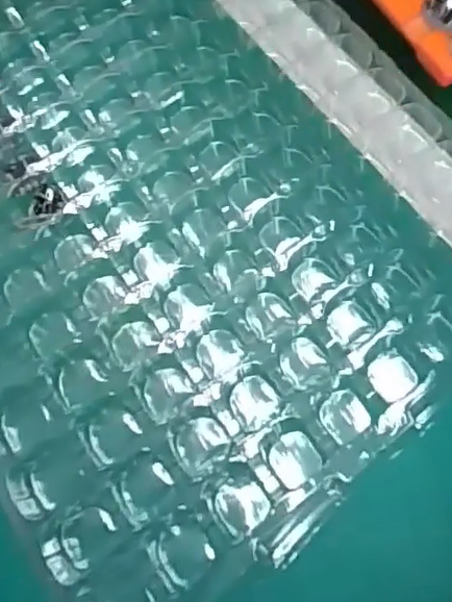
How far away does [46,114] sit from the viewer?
38.5cm

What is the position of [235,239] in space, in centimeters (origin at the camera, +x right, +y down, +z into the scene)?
(0.6, -3.8, 36.8)

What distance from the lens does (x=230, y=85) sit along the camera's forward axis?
386 mm

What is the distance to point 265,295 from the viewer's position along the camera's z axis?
360mm

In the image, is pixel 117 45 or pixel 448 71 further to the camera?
pixel 117 45

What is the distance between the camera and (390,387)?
342 millimetres

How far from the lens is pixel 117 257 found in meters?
0.37

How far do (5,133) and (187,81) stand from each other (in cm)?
11.5

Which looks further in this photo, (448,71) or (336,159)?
(336,159)

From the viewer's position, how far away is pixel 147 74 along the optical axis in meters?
0.39

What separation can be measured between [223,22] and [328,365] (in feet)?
0.75

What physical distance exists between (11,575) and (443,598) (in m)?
0.24

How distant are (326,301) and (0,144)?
215mm

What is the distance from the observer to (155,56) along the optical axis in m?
0.39

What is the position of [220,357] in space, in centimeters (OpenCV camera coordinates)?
(-0.2, 2.7, 35.5)

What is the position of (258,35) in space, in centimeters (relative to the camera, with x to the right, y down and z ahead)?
(2.1, -17.4, 38.9)

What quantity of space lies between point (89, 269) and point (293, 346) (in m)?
0.12

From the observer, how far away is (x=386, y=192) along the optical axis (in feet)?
1.20

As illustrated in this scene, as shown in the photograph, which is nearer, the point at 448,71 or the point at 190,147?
the point at 448,71

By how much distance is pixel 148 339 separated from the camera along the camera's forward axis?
14.09 inches

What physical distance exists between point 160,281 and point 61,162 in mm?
94
